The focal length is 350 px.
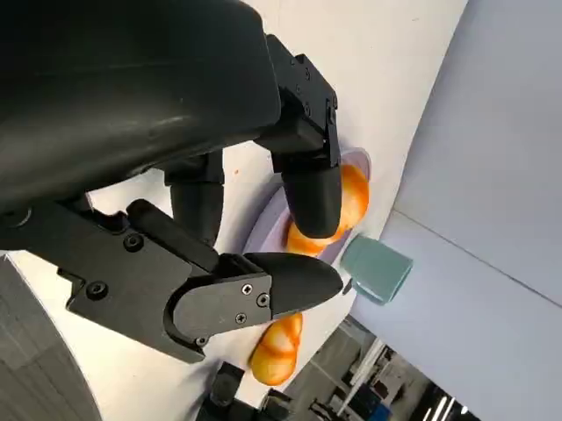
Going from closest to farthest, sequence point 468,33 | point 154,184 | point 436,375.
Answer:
point 154,184
point 468,33
point 436,375

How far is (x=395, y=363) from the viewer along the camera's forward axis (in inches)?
182.12

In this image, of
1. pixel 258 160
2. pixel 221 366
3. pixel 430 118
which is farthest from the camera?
pixel 430 118

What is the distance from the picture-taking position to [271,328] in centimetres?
44.6

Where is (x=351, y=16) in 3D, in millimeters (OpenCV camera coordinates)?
(47, -142, 247)

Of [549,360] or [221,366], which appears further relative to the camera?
[549,360]

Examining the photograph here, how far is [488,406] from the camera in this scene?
2.239 ft

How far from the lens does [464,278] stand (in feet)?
1.973

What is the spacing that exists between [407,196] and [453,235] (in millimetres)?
101

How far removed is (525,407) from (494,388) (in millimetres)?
52

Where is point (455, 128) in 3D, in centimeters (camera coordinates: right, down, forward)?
(25.0, -12.4, 50.7)

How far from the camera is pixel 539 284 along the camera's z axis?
0.513 metres

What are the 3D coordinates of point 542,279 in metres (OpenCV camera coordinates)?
(0.381, 0.101, 0.507)

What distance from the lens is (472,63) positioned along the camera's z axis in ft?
1.492

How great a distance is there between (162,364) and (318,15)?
28.9 cm

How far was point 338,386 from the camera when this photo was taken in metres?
4.201

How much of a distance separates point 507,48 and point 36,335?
1190mm

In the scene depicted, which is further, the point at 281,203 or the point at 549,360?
the point at 549,360

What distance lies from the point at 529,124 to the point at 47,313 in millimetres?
535

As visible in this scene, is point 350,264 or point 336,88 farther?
point 350,264

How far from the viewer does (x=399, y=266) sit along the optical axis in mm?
513

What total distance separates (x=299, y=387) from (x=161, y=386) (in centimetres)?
346.3

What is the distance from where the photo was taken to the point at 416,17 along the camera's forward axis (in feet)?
1.104
